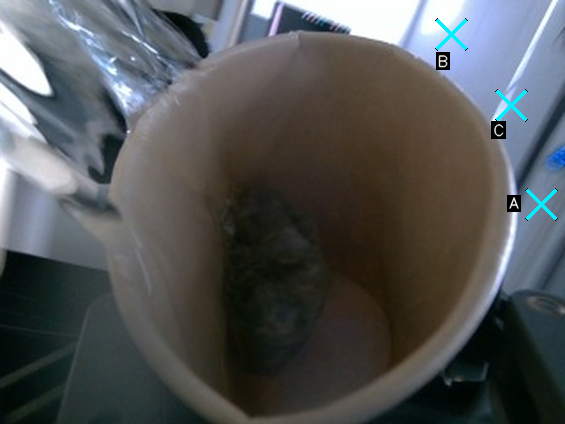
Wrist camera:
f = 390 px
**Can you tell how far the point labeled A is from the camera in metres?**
1.71

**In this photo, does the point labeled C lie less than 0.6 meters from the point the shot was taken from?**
nope

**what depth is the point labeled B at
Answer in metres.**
1.41

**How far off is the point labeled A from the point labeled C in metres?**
0.48

